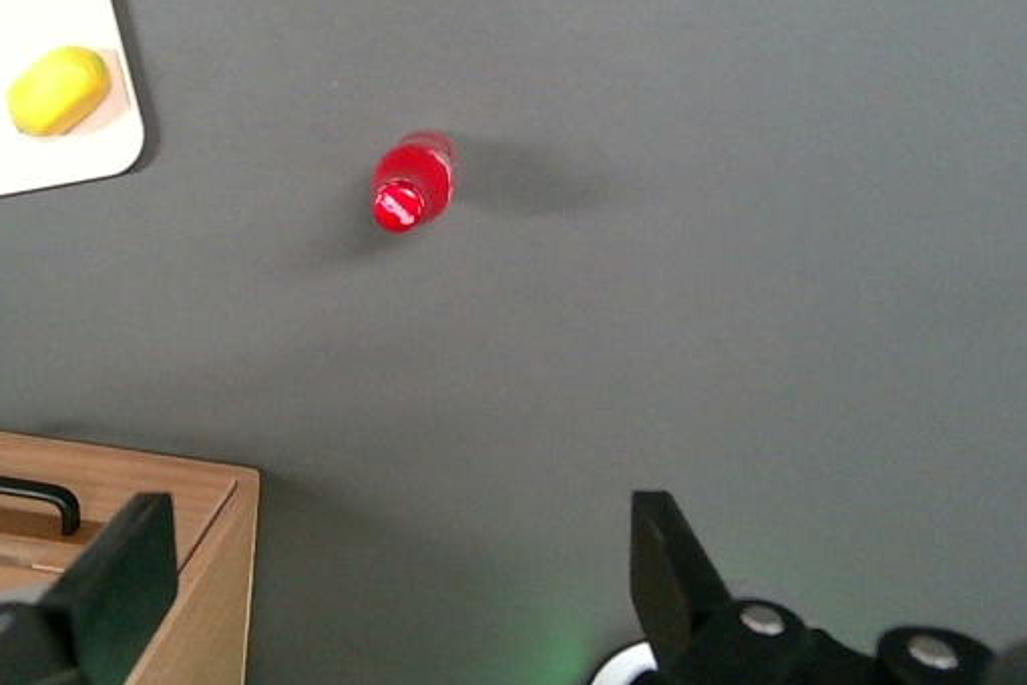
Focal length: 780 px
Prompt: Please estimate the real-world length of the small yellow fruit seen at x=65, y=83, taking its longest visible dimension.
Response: 3.0 inches

